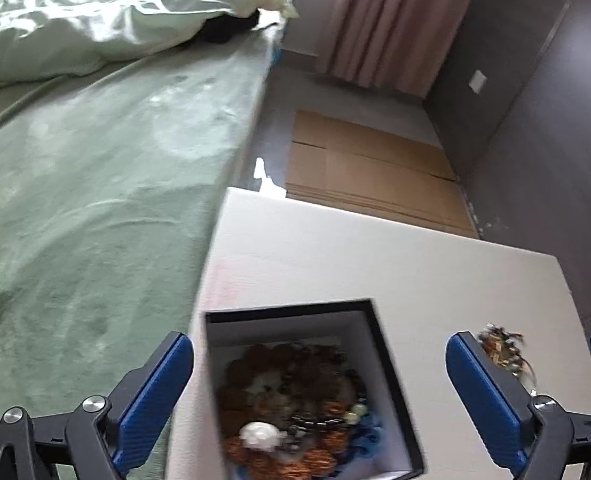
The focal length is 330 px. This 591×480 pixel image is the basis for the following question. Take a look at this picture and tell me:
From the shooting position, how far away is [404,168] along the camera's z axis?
1158 mm

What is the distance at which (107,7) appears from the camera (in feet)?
1.362

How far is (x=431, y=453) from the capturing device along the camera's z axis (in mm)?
186

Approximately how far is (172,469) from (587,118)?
3.329 feet

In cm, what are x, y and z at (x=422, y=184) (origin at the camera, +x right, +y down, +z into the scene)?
(45.8, -20.4, 112.4)

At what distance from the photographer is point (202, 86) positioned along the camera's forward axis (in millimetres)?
430

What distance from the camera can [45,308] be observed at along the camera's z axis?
0.632ft

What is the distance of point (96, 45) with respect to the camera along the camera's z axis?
0.389 metres

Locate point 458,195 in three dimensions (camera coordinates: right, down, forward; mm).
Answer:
(615, -170, 1129)

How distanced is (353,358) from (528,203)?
879 mm

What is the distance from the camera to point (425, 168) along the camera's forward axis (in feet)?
3.916

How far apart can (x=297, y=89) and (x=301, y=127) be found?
12.68 inches

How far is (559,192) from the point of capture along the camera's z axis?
65.7cm

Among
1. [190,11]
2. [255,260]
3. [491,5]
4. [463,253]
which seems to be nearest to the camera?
[255,260]

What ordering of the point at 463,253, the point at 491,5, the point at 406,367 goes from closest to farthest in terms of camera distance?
the point at 406,367 → the point at 463,253 → the point at 491,5

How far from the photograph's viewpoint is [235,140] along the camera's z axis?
0.390 metres

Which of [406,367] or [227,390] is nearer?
[227,390]

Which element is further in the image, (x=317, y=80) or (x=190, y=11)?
(x=317, y=80)

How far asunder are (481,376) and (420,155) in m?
1.313

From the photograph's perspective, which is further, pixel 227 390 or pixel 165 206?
pixel 165 206

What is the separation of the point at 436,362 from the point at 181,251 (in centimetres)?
22.7

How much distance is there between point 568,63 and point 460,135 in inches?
23.93

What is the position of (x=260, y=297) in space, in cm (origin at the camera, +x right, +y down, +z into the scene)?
(-2.7, 4.3, 24.3)
